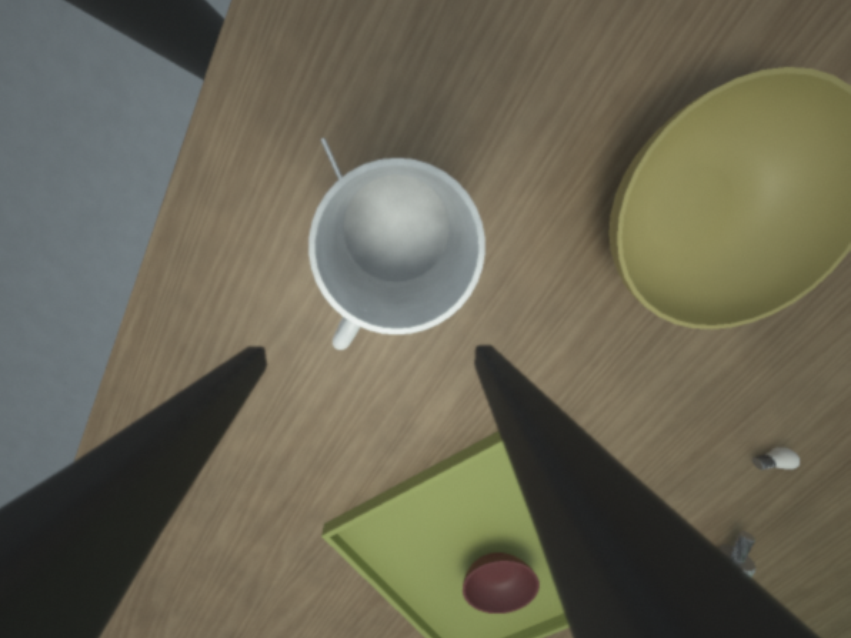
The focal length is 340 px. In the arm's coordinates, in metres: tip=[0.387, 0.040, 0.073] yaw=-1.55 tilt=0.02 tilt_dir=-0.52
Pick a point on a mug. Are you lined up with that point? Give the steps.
Mug: pixel (396, 247)
Where the gripper would land: (384, 259)
Offset right in the image ~ 0.009 m
Offset up in the image ~ 0.010 m
Image right, in the arm's axes = (cos(yaw), sin(yaw)) = (cos(-1.55), sin(-1.55)) = (0.021, -1.000)
Image up, in the arm's axes = (-sin(yaw), cos(yaw)) = (1.000, 0.021)
Move = offset right * image right + offset up * image up = 0.009 * (0.021, -1.000) + 0.010 * (1.000, 0.021) = (0.010, -0.009) m
Goal = tip + move = (0.387, 0.040) + (0.010, -0.009) = (0.397, 0.031) m
Distance to move = sqrt(0.010**2 + (-0.009)**2) = 0.013 m
Lined up (within 0.02 m)? 0.013 < 0.02, so yes
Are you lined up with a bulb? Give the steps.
Bulb: pixel (777, 460)
Where the gripper would land: (384, 259)
Offset right in the image ~ 0.366 m
Offset up in the image ~ -0.195 m
Image right, in the arm's axes = (cos(yaw), sin(yaw)) = (cos(-1.55), sin(-1.55)) = (0.021, -1.000)
Image up, in the arm's axes = (-sin(yaw), cos(yaw)) = (1.000, 0.021)
Move = offset right * image right + offset up * image up = 0.366 * (0.021, -1.000) + (-0.195) * (1.000, 0.021) = (-0.187, -0.370) m
Goal = tip + move = (0.387, 0.040) + (-0.187, -0.370) = (0.200, -0.330) m
Distance to move = sqrt((-0.187)**2 + (-0.370)**2) = 0.415 m
Lined up (within 0.02 m)? 0.415 >= 0.02, so no
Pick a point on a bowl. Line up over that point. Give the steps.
Bowl: pixel (738, 200)
Where the gripper would land: (384, 259)
Offset right in the image ~ 0.268 m
Offset up in the image ~ 0.041 m
Image right, in the arm's axes = (cos(yaw), sin(yaw)) = (cos(-1.55), sin(-1.55)) = (0.021, -1.000)
Image up, in the arm's axes = (-sin(yaw), cos(yaw)) = (1.000, 0.021)
Move = offset right * image right + offset up * image up = 0.268 * (0.021, -1.000) + 0.041 * (1.000, 0.021) = (0.047, -0.267) m
Goal = tip + move = (0.387, 0.040) + (0.047, -0.267) = (0.434, -0.227) m
Distance to move = sqrt(0.047**2 + (-0.267)**2) = 0.271 m
Lined up to begin with (within 0.02 m)? 0.271 >= 0.02, so no
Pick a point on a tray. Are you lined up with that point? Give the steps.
Tray: pixel (444, 543)
Where the gripper would land: (384, 259)
Offset right in the image ~ 0.059 m
Offset up in the image ~ -0.312 m
Image right, in the arm's axes = (cos(yaw), sin(yaw)) = (cos(-1.55), sin(-1.55)) = (0.021, -1.000)
Image up, in the arm's axes = (-sin(yaw), cos(yaw)) = (1.000, 0.021)
Move = offset right * image right + offset up * image up = 0.059 * (0.021, -1.000) + (-0.312) * (1.000, 0.021) = (-0.311, -0.066) m
Goal = tip + move = (0.387, 0.040) + (-0.311, -0.066) = (0.076, -0.026) m
Distance to move = sqrt((-0.311)**2 + (-0.066)**2) = 0.318 m
Lined up (within 0.02 m)? 0.318 >= 0.02, so no
